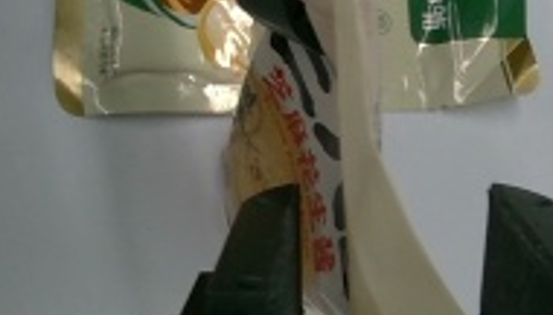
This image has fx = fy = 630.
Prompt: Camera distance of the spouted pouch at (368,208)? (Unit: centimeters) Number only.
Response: 9.0

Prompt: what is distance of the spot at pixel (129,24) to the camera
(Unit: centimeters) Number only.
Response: 22.8

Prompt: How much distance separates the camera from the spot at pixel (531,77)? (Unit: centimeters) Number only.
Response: 24.5

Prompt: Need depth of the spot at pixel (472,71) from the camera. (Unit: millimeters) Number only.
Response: 249

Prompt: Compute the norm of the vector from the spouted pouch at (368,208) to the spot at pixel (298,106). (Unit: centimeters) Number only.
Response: 3.4

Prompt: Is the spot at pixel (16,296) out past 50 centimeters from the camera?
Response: no

